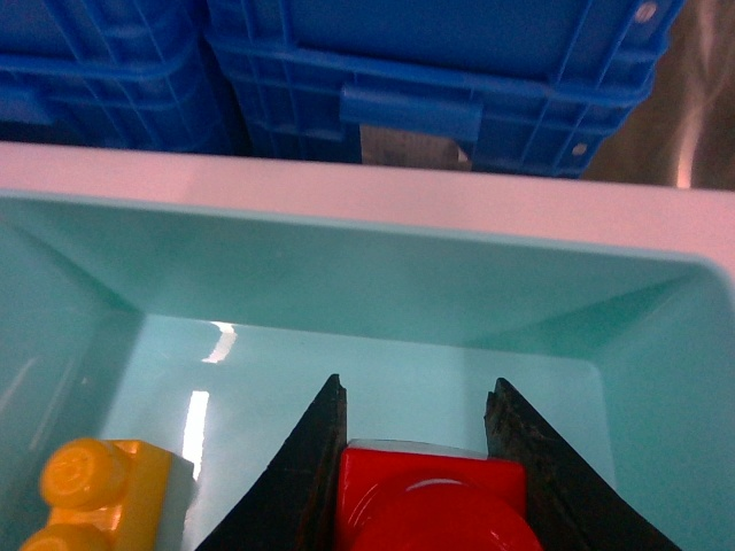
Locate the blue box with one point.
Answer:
(379,269)

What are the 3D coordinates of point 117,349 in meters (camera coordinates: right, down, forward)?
(-0.148, 0.036, 0.264)

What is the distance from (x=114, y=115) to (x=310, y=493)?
375 mm

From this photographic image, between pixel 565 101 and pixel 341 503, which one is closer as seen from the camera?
pixel 341 503

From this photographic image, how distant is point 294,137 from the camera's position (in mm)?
393

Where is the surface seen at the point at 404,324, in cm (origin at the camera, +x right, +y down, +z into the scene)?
(1.7, 2.1, 25.2)

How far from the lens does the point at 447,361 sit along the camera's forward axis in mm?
264

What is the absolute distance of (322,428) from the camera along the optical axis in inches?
3.01

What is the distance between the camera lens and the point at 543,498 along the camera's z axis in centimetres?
7.1

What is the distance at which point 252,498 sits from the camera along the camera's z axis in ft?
0.212

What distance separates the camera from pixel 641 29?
0.902 feet

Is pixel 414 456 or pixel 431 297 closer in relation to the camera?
pixel 414 456

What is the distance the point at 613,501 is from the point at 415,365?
0.198 m

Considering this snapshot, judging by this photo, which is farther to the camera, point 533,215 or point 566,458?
point 533,215

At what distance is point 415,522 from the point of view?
63mm

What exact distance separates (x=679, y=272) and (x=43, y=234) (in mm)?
282

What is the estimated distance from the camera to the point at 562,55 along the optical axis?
0.296 metres

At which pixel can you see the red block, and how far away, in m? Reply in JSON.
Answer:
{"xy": [430, 498], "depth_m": 0.067}

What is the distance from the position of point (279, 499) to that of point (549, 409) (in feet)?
0.724
